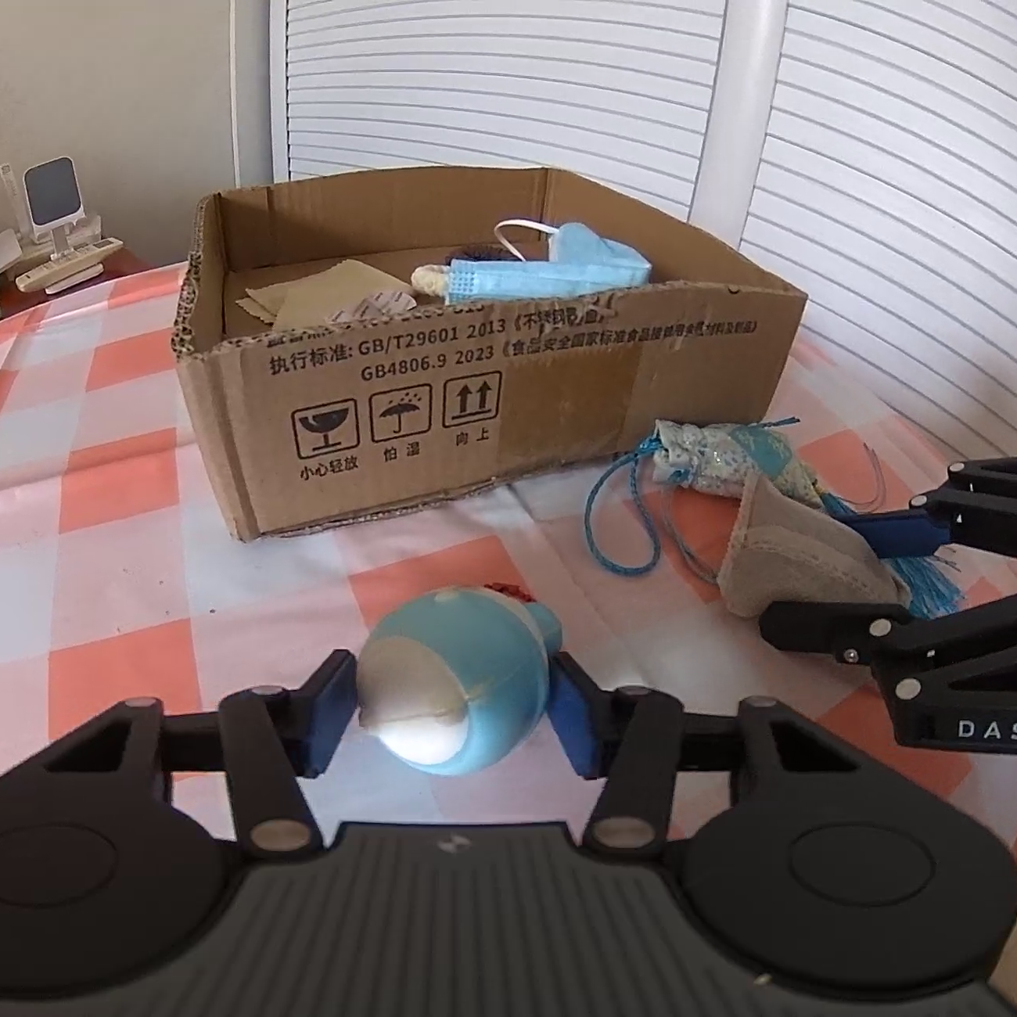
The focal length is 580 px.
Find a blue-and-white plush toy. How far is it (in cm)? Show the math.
Pixel: (452, 683)
Endpoints: (360, 655), (545, 703)
Size in pixels = sqrt((545 - 360)^2 + (703 - 655)^2) = 191 px
Physical size ≈ 4.3 cm
Distance from the camera = focal length * physical size / size in pixels = 580 * 4.3 / 191 = 13.1 cm
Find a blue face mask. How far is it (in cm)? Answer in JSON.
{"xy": [578, 270], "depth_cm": 22.6}
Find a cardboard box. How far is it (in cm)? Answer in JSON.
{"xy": [426, 404], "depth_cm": 18.2}
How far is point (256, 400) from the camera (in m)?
0.157
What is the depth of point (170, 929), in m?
0.041
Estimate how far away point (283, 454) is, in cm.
17.4
